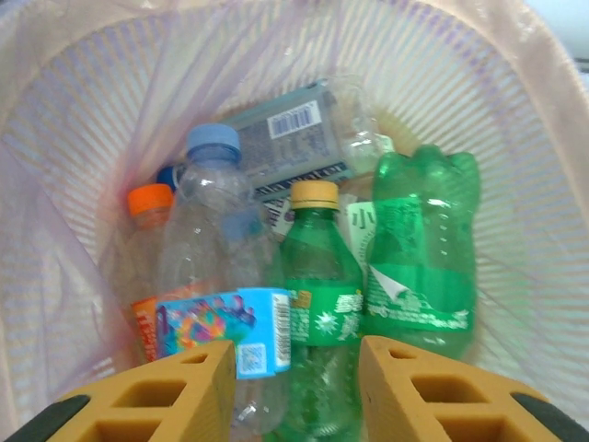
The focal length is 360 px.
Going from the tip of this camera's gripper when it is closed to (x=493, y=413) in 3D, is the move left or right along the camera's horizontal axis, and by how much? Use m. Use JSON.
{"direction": "right", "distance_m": 0.031}

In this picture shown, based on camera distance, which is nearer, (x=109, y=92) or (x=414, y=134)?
(x=109, y=92)

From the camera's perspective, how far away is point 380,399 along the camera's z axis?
0.073m

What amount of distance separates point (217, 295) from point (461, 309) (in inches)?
4.86

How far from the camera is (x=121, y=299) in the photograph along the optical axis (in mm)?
218

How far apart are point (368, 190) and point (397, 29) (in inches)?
3.88

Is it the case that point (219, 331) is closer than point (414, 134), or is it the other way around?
point (219, 331)

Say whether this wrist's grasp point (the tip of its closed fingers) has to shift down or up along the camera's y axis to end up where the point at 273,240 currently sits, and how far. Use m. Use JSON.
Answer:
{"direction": "up", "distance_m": 0.024}

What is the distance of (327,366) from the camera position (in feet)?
0.637

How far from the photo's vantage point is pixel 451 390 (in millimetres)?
71

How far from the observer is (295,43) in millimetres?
195

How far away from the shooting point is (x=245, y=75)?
8.13 inches

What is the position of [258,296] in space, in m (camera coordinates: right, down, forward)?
(-0.015, 0.034, 0.164)

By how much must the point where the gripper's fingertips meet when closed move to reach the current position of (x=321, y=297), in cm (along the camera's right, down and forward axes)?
(1.5, 0.6, 10.0)

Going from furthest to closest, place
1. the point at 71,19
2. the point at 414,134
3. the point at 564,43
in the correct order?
the point at 564,43
the point at 414,134
the point at 71,19

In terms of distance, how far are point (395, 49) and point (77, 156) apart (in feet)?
0.576

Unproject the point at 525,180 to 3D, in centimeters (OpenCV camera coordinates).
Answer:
(12.4, -2.2, 18.9)

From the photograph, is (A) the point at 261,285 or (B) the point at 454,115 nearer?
(A) the point at 261,285

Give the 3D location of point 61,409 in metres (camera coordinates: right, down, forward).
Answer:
(-0.039, 0.032, 0.060)

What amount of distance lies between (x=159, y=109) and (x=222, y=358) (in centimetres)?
16.3

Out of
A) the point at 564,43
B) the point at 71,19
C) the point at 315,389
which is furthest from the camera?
the point at 564,43

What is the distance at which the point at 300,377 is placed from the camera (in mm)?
193

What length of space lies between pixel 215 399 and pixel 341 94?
7.51 inches

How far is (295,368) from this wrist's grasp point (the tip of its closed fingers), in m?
0.110

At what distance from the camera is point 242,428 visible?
0.156 metres

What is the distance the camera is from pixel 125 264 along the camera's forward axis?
22.6 centimetres

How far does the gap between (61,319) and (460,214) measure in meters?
0.198
